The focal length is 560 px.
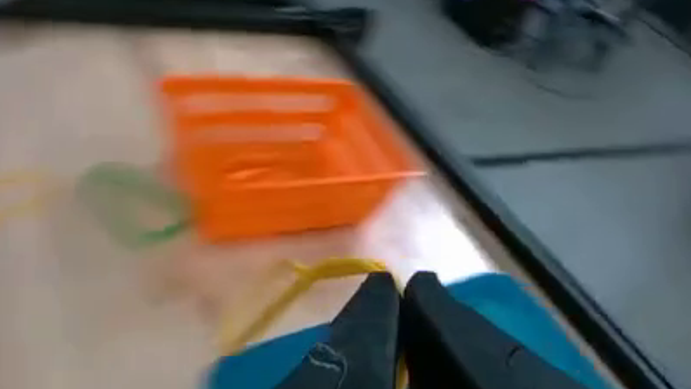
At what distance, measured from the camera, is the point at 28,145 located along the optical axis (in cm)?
36.5

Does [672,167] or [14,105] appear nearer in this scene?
[14,105]

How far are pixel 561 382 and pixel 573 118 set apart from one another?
3058 mm

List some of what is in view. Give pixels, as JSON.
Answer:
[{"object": "thin yellow rubber band", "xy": [297, 290]}]

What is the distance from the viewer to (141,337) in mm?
289

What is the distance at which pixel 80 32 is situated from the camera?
481 mm

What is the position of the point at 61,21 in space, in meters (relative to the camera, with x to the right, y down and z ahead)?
(-0.240, -0.146, 0.482)

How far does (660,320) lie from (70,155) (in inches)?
77.93

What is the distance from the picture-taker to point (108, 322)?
0.290 metres

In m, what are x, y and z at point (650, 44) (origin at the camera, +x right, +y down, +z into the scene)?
(2.495, -1.227, 4.567)

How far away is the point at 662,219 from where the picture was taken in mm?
2376

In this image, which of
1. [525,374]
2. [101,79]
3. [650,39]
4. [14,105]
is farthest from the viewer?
[650,39]

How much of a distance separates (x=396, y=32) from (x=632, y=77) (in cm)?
180.3

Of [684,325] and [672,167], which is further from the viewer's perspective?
[672,167]

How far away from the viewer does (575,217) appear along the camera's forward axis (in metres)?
2.164

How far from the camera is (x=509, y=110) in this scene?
8.850 ft

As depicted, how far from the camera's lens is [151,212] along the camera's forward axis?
0.355 metres

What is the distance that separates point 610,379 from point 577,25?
136.83 inches
